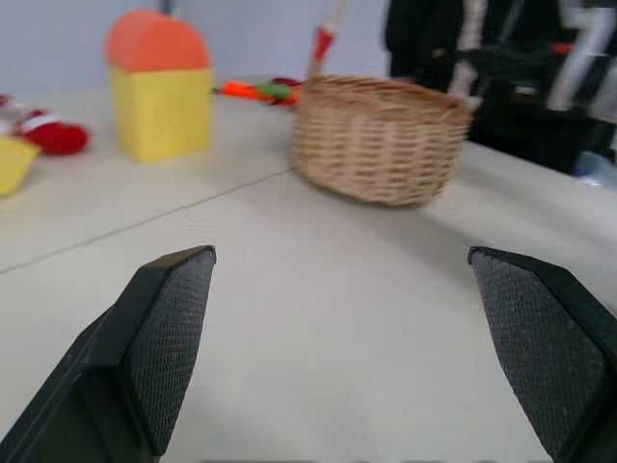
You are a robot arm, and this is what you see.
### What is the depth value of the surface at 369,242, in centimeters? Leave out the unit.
34.5

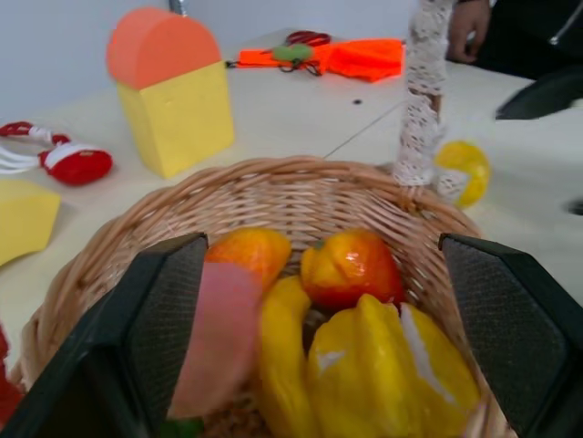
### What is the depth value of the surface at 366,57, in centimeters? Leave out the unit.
58.5

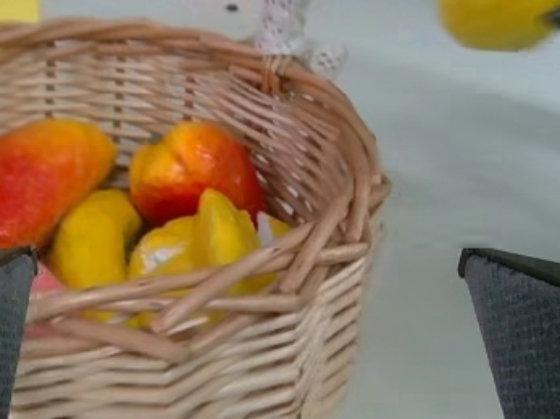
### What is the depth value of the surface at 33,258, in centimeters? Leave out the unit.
10.0

